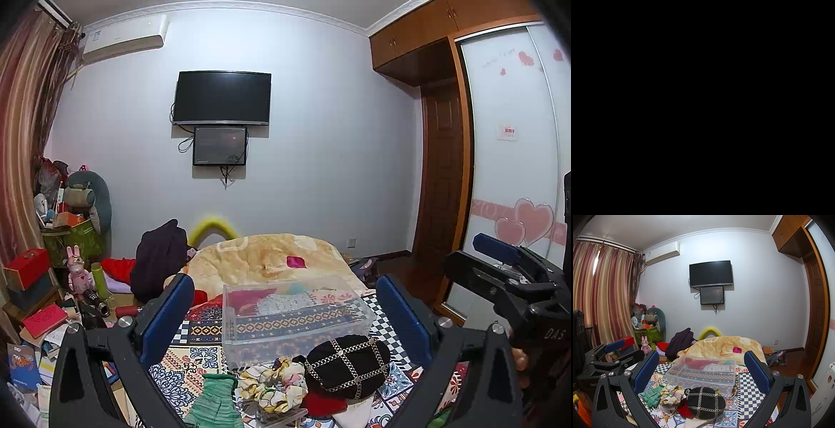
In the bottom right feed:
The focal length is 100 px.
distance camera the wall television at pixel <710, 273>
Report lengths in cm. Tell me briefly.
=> Along the camera's viewing axis, the wall television at pixel <710, 273> is 153 centimeters out.
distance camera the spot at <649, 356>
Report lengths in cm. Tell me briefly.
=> Along the camera's viewing axis, the spot at <649, 356> is 9 centimeters out.
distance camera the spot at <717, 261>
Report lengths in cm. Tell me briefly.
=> Along the camera's viewing axis, the spot at <717, 261> is 146 centimeters out.
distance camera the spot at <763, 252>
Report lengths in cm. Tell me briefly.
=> Along the camera's viewing axis, the spot at <763, 252> is 125 centimeters out.
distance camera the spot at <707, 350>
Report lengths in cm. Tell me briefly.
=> Along the camera's viewing axis, the spot at <707, 350> is 93 centimeters out.
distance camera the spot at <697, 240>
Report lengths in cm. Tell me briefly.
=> Along the camera's viewing axis, the spot at <697, 240> is 150 centimeters out.
